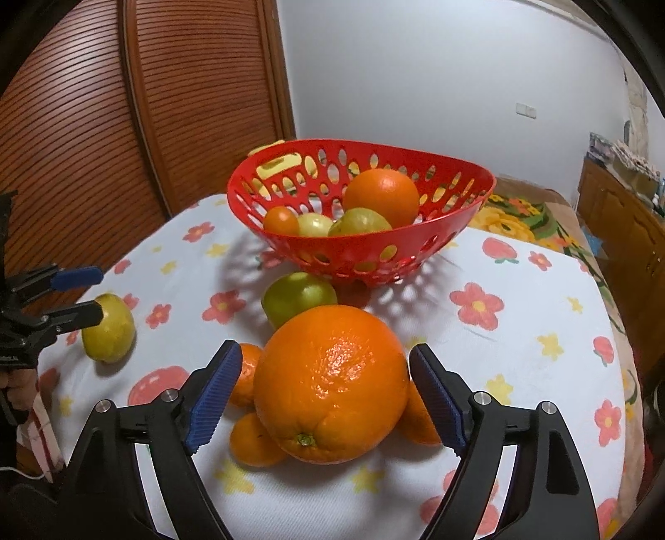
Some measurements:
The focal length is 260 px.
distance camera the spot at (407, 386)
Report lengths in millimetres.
106 millimetres or so.
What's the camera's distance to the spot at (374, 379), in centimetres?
It's about 9.3 centimetres away.
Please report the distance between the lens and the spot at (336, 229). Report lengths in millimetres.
205 millimetres, roughly.
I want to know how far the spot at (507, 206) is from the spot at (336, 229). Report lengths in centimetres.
Looks like 104.3 centimetres.
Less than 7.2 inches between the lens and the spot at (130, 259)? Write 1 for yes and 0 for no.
0
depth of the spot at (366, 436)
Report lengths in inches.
Around 3.3 inches.
